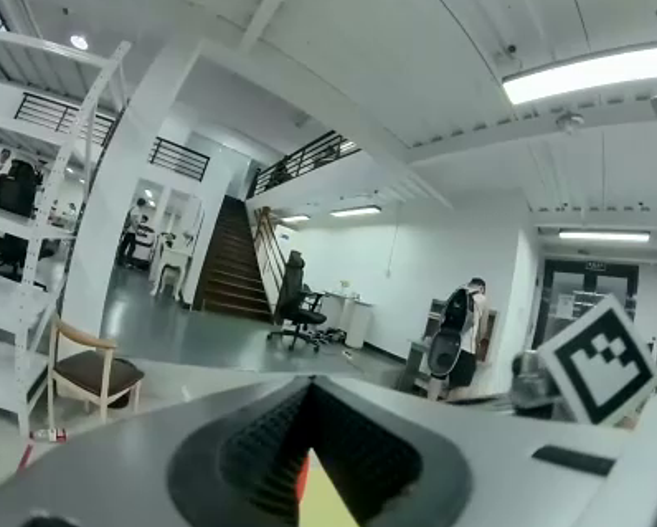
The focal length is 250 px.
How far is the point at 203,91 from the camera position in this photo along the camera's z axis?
4.21 metres

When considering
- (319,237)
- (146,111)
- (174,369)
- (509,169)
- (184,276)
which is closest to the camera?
(146,111)

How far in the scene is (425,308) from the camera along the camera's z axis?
3275mm

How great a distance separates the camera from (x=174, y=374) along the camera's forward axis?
1.48 metres

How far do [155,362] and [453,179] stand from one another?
3591mm

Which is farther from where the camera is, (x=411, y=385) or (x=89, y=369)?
(x=411, y=385)

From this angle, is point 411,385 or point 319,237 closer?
point 411,385

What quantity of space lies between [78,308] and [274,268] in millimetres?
3138

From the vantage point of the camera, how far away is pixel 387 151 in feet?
7.98

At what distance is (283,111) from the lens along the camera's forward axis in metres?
4.69

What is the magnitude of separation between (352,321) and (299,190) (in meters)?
2.44

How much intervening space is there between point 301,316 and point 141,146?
2.47 metres

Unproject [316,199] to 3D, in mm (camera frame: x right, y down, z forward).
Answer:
(-222, -1199, 4528)

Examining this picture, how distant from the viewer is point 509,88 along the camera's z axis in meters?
1.09

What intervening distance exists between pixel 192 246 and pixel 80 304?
248.8 centimetres

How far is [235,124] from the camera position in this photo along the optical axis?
5244 mm

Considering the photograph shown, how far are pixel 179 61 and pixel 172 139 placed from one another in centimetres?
493.1

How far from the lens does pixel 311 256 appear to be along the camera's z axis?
17.157ft

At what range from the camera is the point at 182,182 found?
16.494 feet

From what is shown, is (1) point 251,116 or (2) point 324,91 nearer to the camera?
(2) point 324,91

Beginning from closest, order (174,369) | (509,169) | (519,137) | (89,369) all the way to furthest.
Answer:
(89,369)
(174,369)
(519,137)
(509,169)

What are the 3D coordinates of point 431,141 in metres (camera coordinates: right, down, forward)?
(1.089, -1.266, 2.365)

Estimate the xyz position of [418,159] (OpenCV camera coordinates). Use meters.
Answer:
(0.970, -1.104, 2.486)
